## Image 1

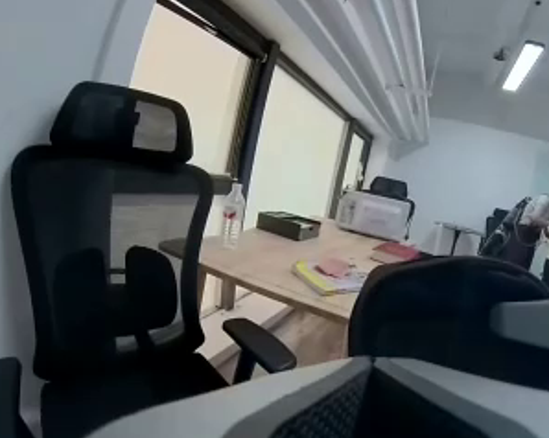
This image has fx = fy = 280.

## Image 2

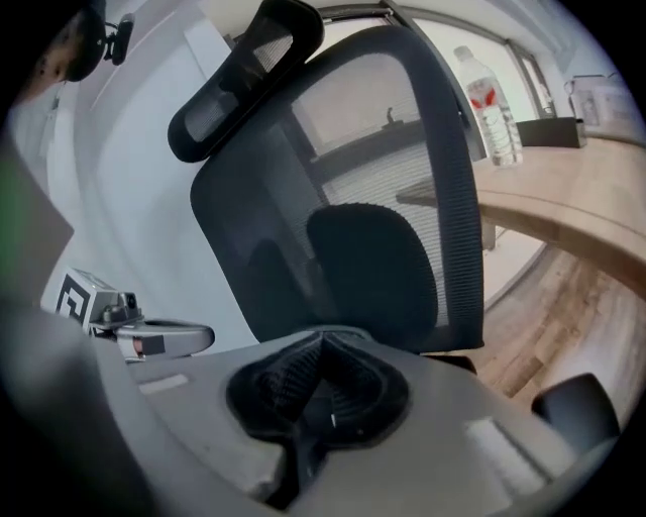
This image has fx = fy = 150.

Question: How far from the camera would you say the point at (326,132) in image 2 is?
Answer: 0.5ft.

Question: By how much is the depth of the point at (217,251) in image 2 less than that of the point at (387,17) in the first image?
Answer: 3.4ft.

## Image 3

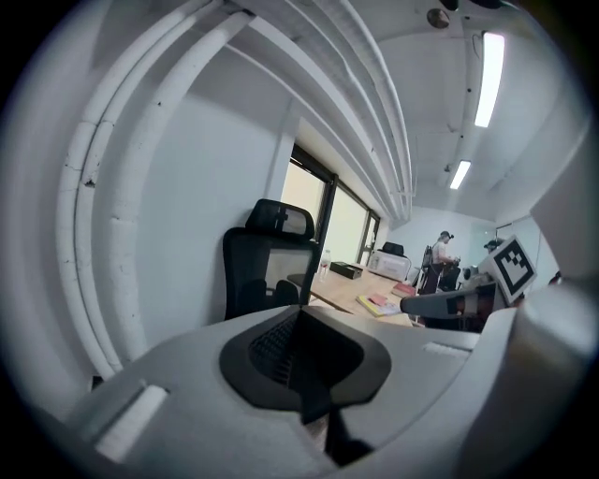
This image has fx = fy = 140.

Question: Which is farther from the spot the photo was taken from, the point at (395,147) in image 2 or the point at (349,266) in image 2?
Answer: The point at (349,266) in image 2.

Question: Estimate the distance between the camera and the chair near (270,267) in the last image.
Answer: 2.3ft.

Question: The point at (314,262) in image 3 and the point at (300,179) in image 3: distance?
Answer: 2.9ft.

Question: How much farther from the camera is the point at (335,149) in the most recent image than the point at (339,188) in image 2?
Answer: 3.1ft.

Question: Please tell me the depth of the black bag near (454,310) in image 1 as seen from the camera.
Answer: 0.5ft.

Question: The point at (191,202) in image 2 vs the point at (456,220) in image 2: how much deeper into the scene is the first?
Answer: 0.6ft.

